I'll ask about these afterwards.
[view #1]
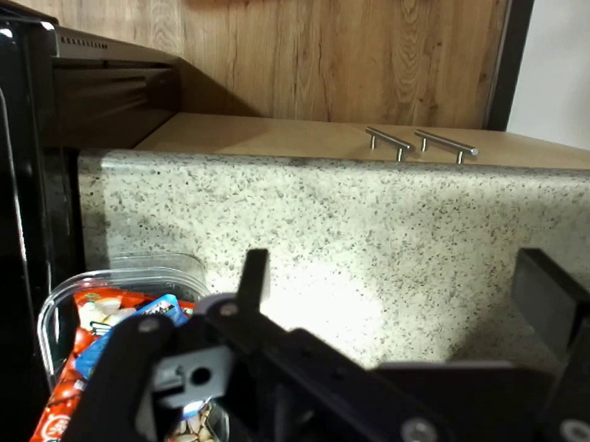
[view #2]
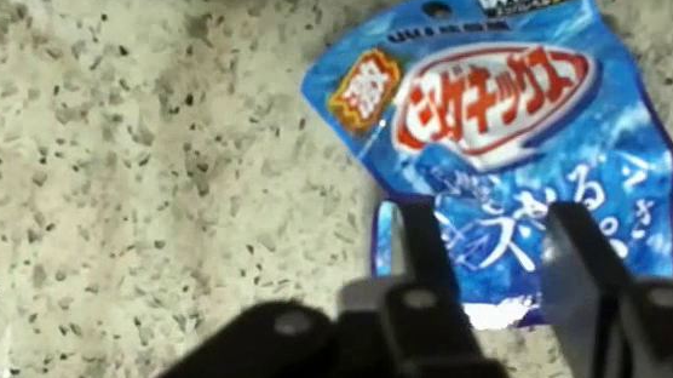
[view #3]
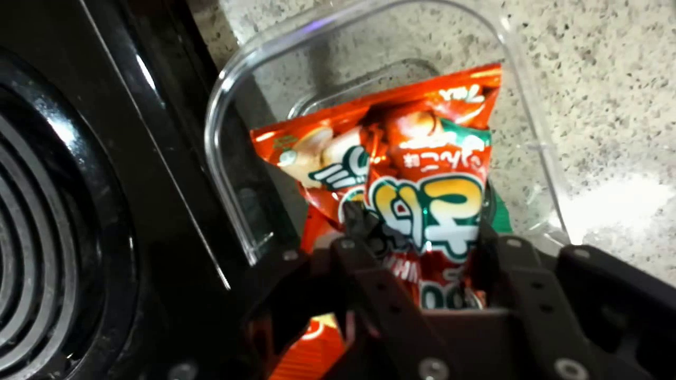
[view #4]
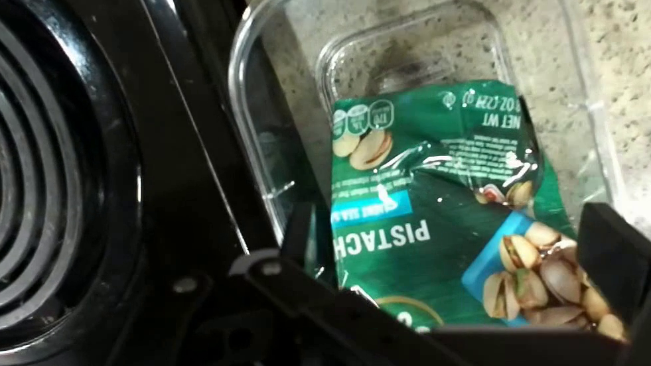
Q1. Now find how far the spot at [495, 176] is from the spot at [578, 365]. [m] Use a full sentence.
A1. The real-world distance between the spot at [578, 365] and the spot at [495, 176] is approximately 0.116m.

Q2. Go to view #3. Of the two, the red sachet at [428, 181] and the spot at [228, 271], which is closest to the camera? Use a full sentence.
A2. Weighing the red sachet at [428, 181] against the spot at [228, 271] for camera distance, the nearer is the red sachet at [428, 181].

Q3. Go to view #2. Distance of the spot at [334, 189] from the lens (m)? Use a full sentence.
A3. The camera sees the spot at [334, 189] at a depth of 0.242m.

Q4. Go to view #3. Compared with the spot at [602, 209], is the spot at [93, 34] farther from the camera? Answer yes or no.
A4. no

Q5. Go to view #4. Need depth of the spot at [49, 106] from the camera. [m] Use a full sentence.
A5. The z-distance from the camera to the spot at [49, 106] is 0.231m.

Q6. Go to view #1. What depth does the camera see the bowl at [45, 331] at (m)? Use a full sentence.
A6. The distance between the camera and the bowl at [45, 331] comes out to 0.352m.

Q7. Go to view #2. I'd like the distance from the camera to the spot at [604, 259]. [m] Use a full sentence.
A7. From the lens, the spot at [604, 259] is about 0.150m away.

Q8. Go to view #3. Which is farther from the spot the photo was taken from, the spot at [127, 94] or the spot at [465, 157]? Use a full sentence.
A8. Seen from the camera, of the spot at [127, 94] and the spot at [465, 157] the further one is the spot at [127, 94].

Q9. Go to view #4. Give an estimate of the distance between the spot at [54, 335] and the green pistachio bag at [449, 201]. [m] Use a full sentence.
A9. The 3D distance between the spot at [54, 335] and the green pistachio bag at [449, 201] comes to 0.222m.

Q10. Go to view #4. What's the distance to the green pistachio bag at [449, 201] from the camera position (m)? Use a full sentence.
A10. The green pistachio bag at [449, 201] has a depth from the camera of 0.190m.

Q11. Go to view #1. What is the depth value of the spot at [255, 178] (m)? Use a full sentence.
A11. The distance from the camera to the spot at [255, 178] is 0.401m.

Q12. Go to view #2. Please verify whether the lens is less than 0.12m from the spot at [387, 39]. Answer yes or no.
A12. no

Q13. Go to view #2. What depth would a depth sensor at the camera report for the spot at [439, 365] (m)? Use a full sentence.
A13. The depth of the spot at [439, 365] is 0.105m.

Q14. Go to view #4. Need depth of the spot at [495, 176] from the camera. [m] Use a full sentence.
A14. The range from the camera to the spot at [495, 176] is 0.193m.

